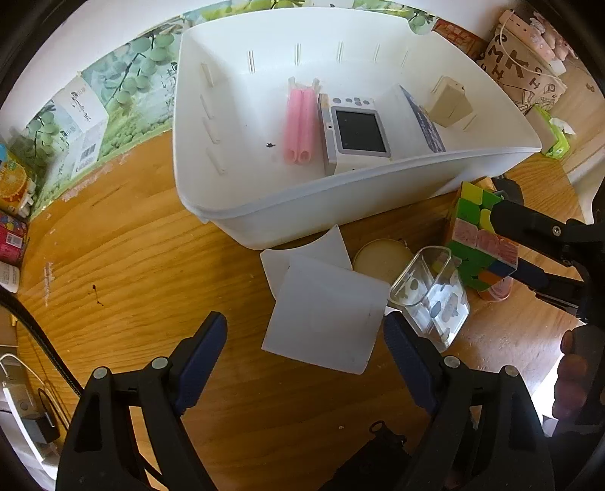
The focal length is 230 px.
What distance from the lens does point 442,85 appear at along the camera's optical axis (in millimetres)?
168

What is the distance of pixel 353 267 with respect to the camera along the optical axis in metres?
0.153

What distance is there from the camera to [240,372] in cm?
14.5

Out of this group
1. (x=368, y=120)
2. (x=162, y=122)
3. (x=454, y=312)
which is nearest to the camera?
(x=454, y=312)

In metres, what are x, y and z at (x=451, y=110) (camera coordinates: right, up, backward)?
(0.168, 0.161, -0.186)

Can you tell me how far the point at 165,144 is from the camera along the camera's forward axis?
19.1 centimetres

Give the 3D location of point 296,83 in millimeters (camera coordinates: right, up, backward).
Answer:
(-7, 188, -208)

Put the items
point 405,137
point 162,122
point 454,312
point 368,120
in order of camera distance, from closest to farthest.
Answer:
point 454,312
point 405,137
point 368,120
point 162,122

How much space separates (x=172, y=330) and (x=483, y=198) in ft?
0.814

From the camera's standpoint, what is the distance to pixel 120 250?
0.162 m

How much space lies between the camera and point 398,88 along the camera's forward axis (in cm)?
15.1

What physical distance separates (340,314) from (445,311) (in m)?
0.072

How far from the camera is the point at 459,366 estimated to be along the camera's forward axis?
0.064 meters

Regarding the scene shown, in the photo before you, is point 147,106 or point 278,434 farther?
point 147,106

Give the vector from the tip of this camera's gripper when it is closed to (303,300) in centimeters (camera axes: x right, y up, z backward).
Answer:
(0.0, 1.2, 2.1)

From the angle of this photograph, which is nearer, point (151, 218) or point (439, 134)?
point (151, 218)

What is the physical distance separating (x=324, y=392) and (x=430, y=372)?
0.103 metres

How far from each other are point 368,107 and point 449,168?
0.109 metres

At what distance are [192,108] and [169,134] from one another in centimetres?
10.4

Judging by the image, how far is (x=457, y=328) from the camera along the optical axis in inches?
5.16

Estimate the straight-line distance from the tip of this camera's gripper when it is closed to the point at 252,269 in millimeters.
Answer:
54

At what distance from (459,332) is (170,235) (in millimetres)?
256

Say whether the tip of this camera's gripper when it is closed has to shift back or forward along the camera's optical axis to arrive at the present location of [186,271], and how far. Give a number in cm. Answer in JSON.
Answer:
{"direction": "forward", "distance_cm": 3.1}

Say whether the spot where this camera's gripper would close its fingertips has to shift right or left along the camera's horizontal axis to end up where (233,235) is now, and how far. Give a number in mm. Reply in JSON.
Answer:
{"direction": "left", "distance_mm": 38}

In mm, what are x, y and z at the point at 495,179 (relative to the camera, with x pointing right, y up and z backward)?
(207, 79, -176)

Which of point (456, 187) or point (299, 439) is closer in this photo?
point (299, 439)

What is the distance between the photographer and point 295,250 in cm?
14.3
